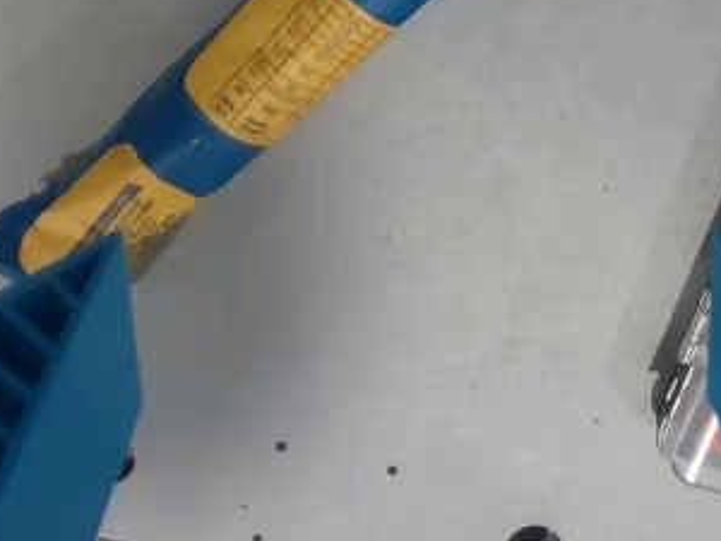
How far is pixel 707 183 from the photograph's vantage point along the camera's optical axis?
41.8 centimetres

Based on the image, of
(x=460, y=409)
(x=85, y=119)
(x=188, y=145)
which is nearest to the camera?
(x=188, y=145)

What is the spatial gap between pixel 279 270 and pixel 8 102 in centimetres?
9.1

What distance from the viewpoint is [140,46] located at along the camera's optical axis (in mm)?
404

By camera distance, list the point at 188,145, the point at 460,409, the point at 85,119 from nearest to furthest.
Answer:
1. the point at 188,145
2. the point at 85,119
3. the point at 460,409

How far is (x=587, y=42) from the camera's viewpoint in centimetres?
39.9

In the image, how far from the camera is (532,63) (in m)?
0.40

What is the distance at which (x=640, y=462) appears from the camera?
0.46 m

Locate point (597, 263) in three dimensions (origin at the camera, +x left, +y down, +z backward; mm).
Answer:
(-71, -2, -431)

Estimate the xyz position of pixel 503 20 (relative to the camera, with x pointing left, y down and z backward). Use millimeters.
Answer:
(-39, -69, -397)

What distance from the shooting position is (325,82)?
372 millimetres

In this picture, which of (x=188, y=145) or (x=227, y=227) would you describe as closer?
(x=188, y=145)

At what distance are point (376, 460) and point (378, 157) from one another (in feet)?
0.34

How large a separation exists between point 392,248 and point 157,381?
3.38 inches

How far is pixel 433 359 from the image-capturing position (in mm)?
448

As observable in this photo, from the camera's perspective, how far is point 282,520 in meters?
0.48

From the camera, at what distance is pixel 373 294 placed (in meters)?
0.44

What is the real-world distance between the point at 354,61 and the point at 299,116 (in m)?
0.02

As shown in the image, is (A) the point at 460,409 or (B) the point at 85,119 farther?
(A) the point at 460,409

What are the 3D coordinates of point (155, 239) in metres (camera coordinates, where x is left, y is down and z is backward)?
(0.060, -0.009, -0.431)

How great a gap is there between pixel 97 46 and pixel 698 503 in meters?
0.24
